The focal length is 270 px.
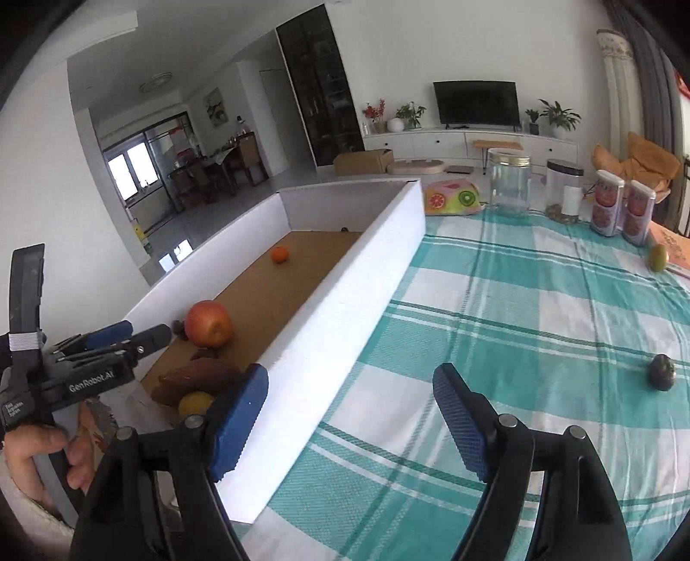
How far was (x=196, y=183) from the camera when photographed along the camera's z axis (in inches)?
151.58

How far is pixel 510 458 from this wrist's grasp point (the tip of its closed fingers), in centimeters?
8.7

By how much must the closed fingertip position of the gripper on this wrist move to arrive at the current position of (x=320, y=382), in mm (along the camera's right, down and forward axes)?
(-26, 38, 94)

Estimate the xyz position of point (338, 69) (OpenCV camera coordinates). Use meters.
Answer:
(-0.122, -2.613, 2.220)

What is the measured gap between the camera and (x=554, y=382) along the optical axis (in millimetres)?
191

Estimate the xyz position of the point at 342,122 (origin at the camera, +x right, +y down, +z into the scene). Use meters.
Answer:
(-0.081, -2.116, 2.719)

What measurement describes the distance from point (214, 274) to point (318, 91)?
325.9 centimetres

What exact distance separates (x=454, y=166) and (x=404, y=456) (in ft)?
9.30

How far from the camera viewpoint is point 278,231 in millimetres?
549

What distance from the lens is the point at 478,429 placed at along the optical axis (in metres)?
0.07

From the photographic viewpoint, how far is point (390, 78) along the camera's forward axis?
2.15 metres

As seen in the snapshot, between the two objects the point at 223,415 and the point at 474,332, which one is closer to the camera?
the point at 223,415

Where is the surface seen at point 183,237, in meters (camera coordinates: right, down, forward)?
(-2.140, -0.768, 2.887)

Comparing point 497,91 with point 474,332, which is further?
point 497,91

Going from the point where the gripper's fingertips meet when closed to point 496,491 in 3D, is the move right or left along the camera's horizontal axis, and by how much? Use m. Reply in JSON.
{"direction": "right", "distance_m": 0.036}

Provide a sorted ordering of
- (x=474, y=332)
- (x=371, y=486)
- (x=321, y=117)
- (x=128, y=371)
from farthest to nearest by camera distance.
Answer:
1. (x=321, y=117)
2. (x=474, y=332)
3. (x=371, y=486)
4. (x=128, y=371)

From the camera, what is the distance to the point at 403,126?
8.085ft

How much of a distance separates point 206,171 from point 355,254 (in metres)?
4.54

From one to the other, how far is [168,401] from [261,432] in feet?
0.58

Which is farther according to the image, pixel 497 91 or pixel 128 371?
pixel 497 91

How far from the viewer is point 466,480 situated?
157 millimetres

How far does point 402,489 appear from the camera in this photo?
16.7 cm

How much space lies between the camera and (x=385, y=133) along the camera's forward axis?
8.335 ft

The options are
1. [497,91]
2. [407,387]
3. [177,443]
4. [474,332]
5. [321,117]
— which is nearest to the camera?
[177,443]

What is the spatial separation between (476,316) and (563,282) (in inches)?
6.20

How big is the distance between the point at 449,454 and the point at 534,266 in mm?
293

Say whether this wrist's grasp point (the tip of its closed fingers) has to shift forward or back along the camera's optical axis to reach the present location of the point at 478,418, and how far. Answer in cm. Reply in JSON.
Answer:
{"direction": "back", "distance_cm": 5.5}
